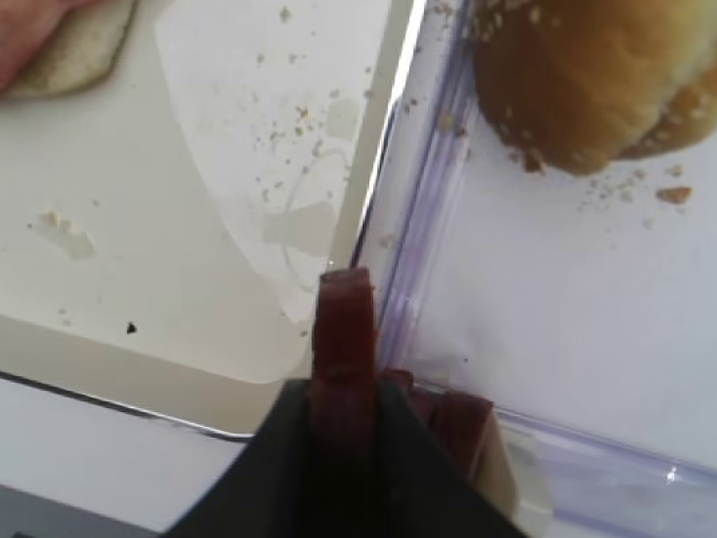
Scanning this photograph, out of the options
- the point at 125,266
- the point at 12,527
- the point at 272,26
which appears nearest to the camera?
the point at 272,26

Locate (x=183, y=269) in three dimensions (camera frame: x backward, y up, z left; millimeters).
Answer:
(-233, 0, 63)

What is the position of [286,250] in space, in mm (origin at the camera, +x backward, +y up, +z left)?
(-229, 6, 25)

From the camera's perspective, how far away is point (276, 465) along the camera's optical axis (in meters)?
0.088

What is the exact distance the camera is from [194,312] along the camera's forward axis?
0.236 m

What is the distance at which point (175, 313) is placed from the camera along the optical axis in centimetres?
23.7

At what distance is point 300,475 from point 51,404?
19.7 centimetres

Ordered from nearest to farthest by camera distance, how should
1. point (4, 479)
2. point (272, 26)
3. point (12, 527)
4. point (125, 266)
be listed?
point (272, 26)
point (125, 266)
point (4, 479)
point (12, 527)

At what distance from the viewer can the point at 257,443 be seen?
3.68 inches

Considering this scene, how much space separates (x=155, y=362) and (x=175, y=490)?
54 mm

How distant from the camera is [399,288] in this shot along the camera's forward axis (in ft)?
0.759

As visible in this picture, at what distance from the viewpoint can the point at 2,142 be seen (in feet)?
0.746

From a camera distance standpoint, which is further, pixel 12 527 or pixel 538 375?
pixel 12 527

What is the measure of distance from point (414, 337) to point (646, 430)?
0.088 meters

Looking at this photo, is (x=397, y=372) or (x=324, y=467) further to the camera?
(x=397, y=372)

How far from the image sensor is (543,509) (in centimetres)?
19.7

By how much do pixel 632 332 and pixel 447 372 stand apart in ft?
0.212

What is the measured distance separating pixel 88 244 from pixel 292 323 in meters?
0.078

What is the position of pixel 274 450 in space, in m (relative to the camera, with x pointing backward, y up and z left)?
(-0.091, -0.025, 0.012)

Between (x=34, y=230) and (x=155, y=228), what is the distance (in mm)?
45

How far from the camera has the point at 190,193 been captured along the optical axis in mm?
227

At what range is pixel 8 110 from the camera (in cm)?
22.5

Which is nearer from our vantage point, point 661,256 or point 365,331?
point 365,331
